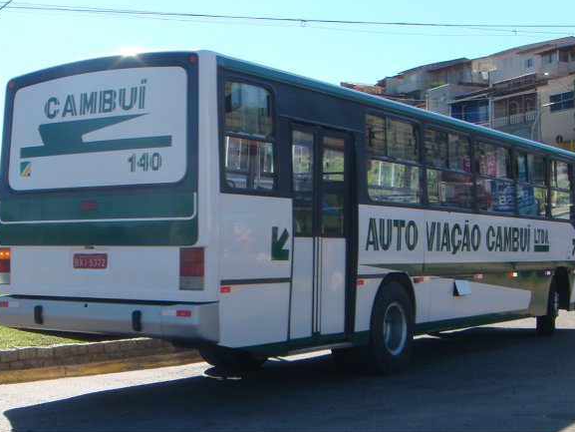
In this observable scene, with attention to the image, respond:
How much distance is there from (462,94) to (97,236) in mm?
66665

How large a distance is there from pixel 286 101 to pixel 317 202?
1129mm

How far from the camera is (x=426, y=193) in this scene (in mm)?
10921

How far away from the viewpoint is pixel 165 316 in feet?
24.2

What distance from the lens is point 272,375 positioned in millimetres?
10330

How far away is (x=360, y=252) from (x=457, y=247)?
2668 millimetres

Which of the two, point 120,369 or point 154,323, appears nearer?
point 154,323

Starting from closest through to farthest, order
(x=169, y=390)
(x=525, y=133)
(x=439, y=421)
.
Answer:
(x=439, y=421) → (x=169, y=390) → (x=525, y=133)

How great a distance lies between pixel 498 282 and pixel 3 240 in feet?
24.5

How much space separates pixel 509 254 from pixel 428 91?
63767 mm

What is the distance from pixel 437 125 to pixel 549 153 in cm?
424

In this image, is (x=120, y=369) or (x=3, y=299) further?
(x=120, y=369)

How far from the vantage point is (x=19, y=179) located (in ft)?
28.4

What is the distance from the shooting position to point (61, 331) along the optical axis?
27.4ft

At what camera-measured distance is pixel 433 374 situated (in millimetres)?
10318

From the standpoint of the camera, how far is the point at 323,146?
30.2 ft

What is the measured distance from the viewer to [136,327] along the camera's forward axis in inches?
296

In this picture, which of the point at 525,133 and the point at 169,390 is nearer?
the point at 169,390

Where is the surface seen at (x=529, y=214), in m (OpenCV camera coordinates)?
(4.01, -0.03, 13.91)

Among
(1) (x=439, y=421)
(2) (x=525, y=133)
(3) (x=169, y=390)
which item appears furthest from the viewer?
(2) (x=525, y=133)

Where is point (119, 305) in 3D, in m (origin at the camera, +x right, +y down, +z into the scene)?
(-1.54, 0.82, 7.74)

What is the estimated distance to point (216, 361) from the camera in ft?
34.0

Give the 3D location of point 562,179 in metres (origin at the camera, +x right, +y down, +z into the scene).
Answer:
(4.98, -0.67, 15.20)
